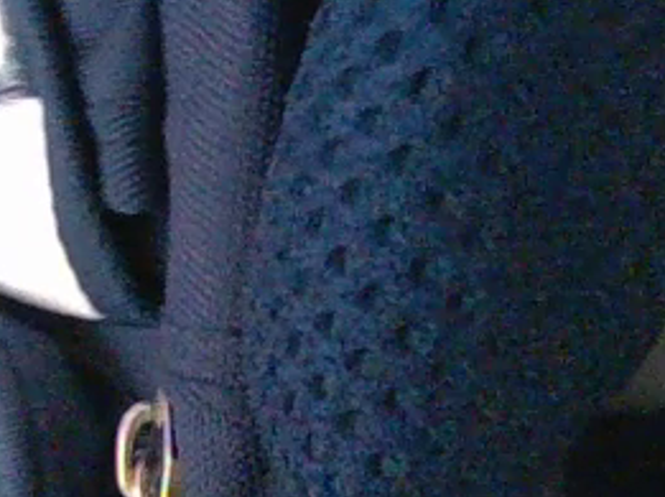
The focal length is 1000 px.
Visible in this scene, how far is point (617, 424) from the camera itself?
0.391 ft

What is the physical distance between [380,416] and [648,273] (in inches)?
0.88

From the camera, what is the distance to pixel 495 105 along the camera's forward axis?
0.068 m

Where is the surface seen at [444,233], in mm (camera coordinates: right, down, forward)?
(7, -1, 68)

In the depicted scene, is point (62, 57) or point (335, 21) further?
point (62, 57)

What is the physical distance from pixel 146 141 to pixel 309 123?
6.0 centimetres

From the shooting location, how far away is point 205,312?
0.349ft

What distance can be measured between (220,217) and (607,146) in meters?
0.046

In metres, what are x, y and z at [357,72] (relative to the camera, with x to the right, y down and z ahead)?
(0.002, -0.012, 0.071)

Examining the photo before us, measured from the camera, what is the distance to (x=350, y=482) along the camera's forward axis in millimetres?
72

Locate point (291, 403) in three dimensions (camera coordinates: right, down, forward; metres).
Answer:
(-0.003, 0.012, 0.075)

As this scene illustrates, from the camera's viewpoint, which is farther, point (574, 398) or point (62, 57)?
point (62, 57)

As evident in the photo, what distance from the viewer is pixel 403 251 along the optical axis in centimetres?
6.9

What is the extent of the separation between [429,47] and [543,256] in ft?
0.054

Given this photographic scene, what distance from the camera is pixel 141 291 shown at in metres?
0.137

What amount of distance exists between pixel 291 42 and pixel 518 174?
0.039 meters

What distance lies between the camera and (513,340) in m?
0.071

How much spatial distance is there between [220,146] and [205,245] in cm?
1.1

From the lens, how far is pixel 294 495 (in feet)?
0.248

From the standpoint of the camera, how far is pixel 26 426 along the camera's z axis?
0.501ft
